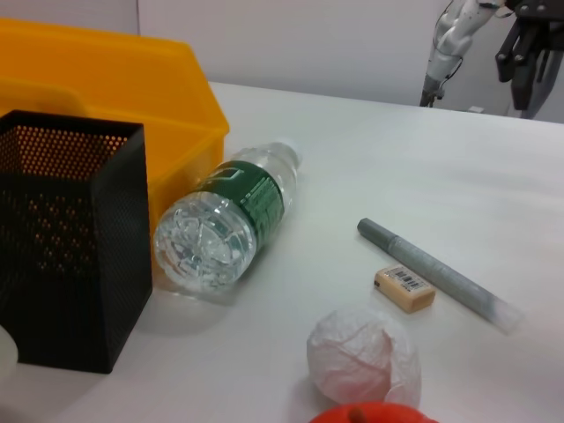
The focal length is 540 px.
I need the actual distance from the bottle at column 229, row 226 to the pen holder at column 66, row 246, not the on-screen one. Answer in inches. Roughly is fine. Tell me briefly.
Best guess: 4 inches.
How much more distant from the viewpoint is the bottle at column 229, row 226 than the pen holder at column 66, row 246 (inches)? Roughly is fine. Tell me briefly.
The bottle at column 229, row 226 sits 3 inches further back.
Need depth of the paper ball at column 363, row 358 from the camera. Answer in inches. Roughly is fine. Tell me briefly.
10 inches.
